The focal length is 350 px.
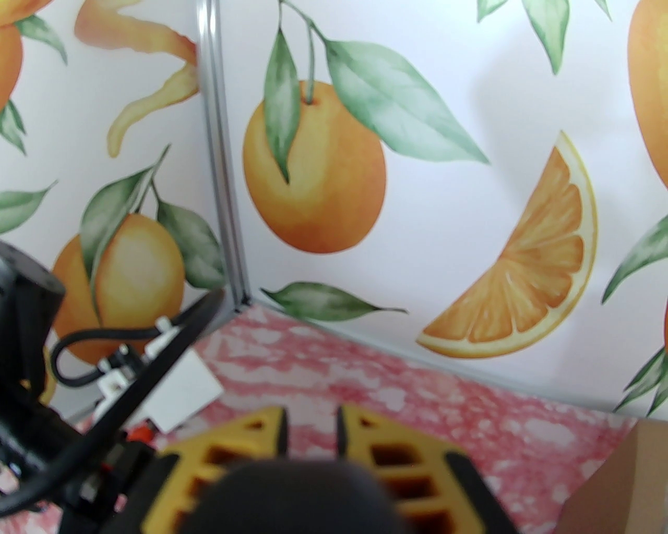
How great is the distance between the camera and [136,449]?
0.527 ft

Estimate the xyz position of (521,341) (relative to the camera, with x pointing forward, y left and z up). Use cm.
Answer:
(40.5, -28.9, -12.7)

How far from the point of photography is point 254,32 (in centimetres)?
47.9

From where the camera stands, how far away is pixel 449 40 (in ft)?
1.066

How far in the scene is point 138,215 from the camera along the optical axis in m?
0.524

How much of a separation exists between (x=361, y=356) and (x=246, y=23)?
582mm

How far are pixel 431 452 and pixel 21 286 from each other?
0.170 m

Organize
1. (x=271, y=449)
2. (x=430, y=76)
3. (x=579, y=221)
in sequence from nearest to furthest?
(x=271, y=449), (x=579, y=221), (x=430, y=76)

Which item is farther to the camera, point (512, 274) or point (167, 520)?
point (512, 274)

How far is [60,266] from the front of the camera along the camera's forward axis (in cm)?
42.2

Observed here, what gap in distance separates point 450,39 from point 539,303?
0.345 meters

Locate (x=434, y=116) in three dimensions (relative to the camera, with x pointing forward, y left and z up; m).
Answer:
(0.379, -0.146, 0.162)

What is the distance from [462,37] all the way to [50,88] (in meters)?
0.552

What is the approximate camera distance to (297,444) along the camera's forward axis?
379 millimetres

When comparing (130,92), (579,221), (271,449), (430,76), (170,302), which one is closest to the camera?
(271,449)

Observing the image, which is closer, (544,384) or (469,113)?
(469,113)

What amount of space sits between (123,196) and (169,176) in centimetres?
9.3

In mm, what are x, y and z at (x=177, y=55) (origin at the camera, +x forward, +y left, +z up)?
(495, 236, 341)

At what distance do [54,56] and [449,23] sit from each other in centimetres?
53.7

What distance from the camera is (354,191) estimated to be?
0.489 meters

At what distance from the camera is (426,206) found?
1.414 feet

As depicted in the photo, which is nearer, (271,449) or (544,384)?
(271,449)

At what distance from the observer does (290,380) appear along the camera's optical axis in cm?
48.6
